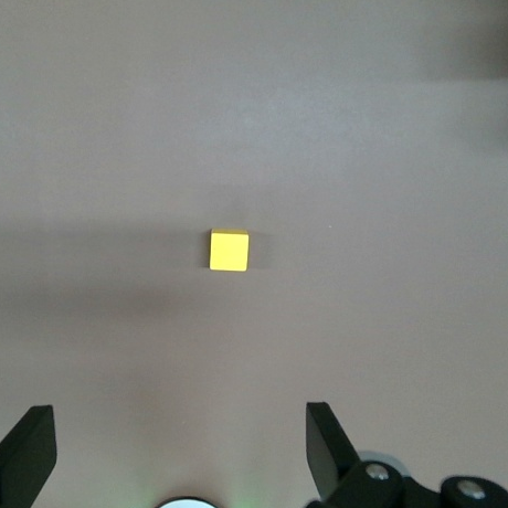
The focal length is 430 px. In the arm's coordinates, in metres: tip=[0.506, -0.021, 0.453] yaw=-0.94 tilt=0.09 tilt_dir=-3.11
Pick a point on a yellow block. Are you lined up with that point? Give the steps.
Yellow block: at (230, 243)
Spot straight below the gripper: (213, 241)
Error right in the image ≈ 0.022 m
Error up in the image ≈ -0.002 m
Image right, in the arm's axes = (cos(yaw), sin(yaw)) = (cos(-0.94), sin(-0.94)) = (0.590, -0.808)
Image up, in the arm's axes = (-sin(yaw), cos(yaw)) = (0.808, 0.590)
Move = error right * image right + error up * image up = 0.022 * (0.590, -0.808) + (-0.002) * (0.808, 0.590) = (0.011, -0.019) m
Target = tip + move = (0.506, -0.021) + (0.011, -0.019) = (0.517, -0.040) m
Distance to move = sqrt(0.011^2 + (-0.019)^2) = 0.022 m
Lined up (within 0.02 m)? 0.022 >= 0.02, so no
